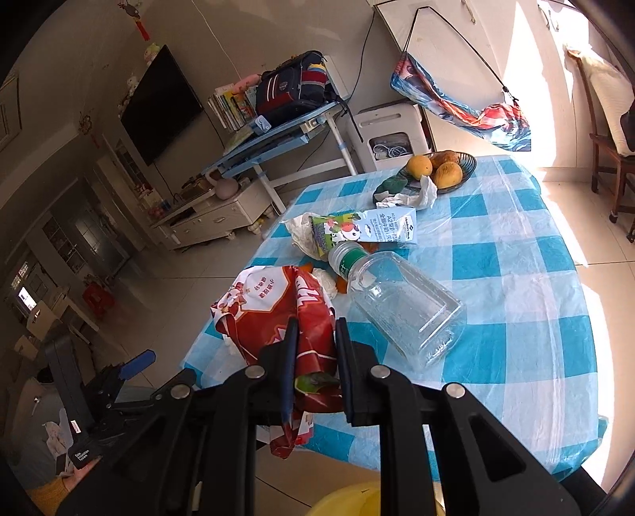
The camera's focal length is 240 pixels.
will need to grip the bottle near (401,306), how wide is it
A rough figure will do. 6cm
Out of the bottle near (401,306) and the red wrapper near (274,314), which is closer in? the red wrapper
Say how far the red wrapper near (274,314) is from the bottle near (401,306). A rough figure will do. 10cm
